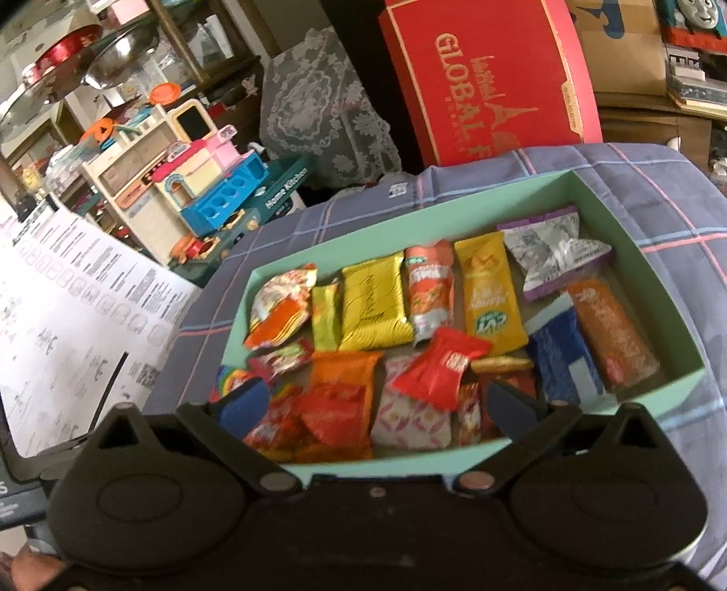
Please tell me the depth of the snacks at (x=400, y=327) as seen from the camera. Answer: Maybe 290mm.
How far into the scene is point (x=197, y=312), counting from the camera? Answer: 505mm or so.
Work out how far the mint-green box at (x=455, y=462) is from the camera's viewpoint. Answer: The depth is 183mm.
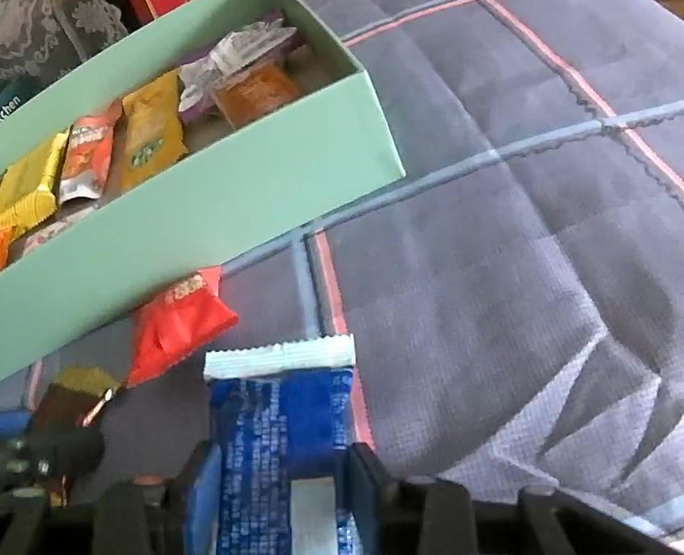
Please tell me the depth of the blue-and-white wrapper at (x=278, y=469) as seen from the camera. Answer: Maybe 133mm.
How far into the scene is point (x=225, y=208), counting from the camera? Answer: 231mm or so.
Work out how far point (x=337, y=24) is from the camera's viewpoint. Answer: The depth is 378mm.
